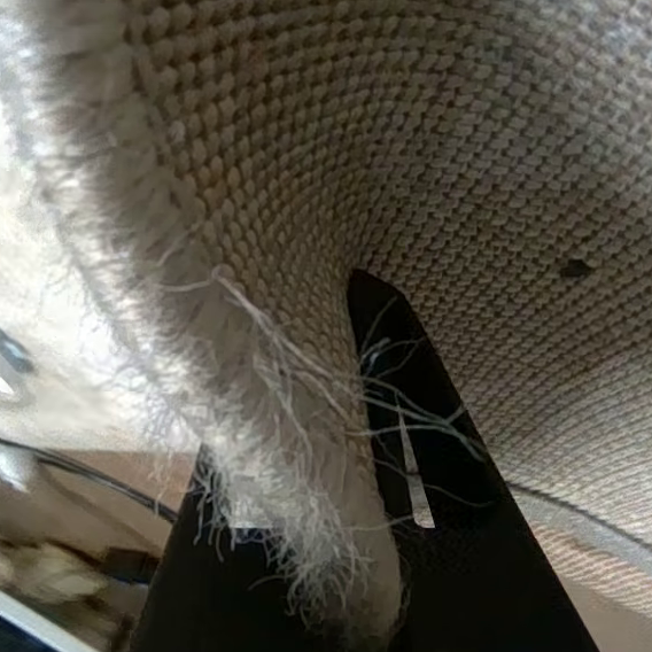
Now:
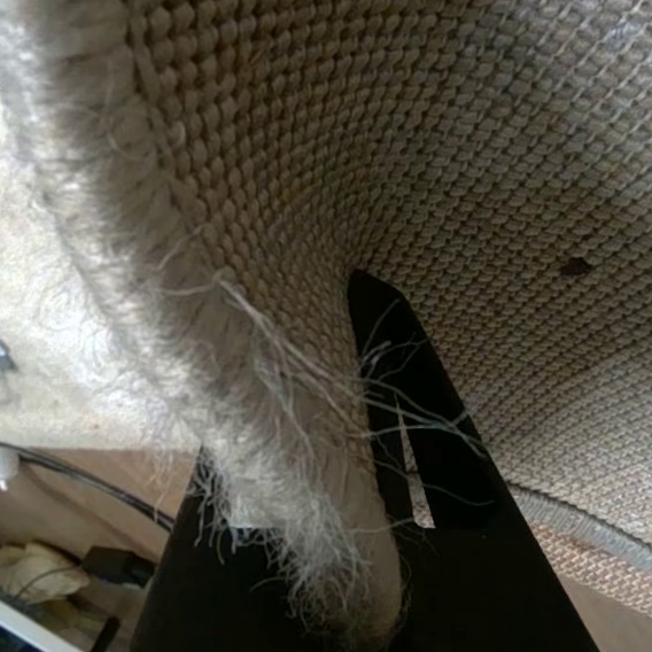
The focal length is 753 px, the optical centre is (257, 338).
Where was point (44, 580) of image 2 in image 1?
[62, 581]
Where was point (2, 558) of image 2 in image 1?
[19, 559]
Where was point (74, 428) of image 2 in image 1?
[90, 430]
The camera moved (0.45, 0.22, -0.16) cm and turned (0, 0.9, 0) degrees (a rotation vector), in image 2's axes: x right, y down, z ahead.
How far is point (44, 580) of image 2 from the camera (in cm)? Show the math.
In image 1: (62, 581)
Lens distortion: small
Corrected for the turn = (62, 581) rotated by (0, -0.9, 0) degrees = (49, 582)
Shift in x = 49 - 44 = 5 px, too small to triangulate
Depth ~ 128.1 cm
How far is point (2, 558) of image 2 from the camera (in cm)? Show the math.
In image 1: (19, 559)
Lens distortion: small
Corrected for the turn = (19, 559) rotated by (0, -0.9, 0) degrees = (6, 560)
Shift in x = 6 - 2 = 4 px, too small to triangulate
Depth ~ 137.4 cm
